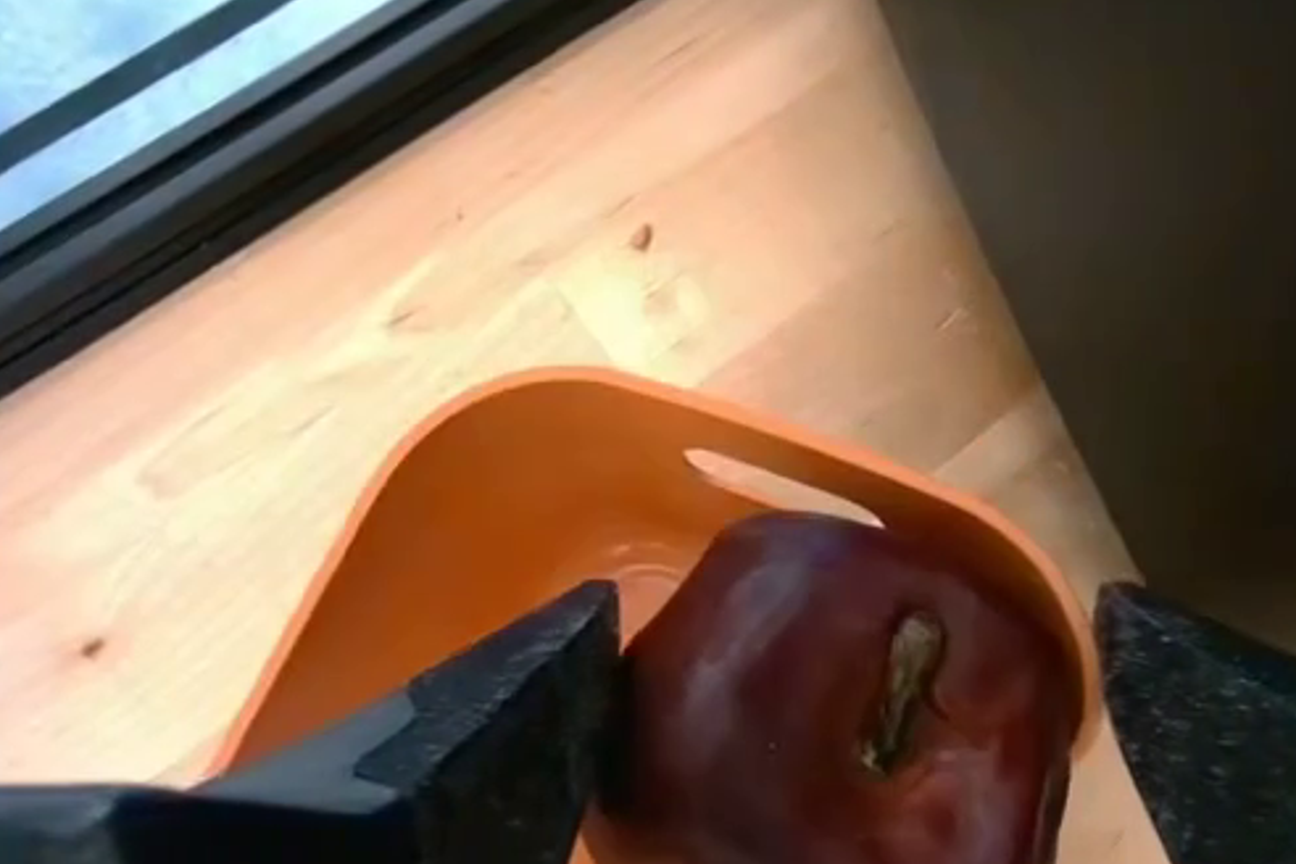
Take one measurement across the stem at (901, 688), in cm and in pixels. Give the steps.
Physical span ≈ 1.8 cm
Edges: (872, 773), (927, 617)
Apparent span = sqrt((927 - 872)^2 + (773 - 617)^2) = 165 px
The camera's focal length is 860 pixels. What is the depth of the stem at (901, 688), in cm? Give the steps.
Depth = focal length * physical span / apparent span = 860 * 1.8 / 165 = 9.4 cm
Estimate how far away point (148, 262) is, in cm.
19.5
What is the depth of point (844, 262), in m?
0.20
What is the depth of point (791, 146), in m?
0.21
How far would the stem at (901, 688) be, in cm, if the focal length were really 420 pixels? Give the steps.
Depth = focal length * physical span / apparent span = 420 * 1.8 / 165 = 4.6 cm
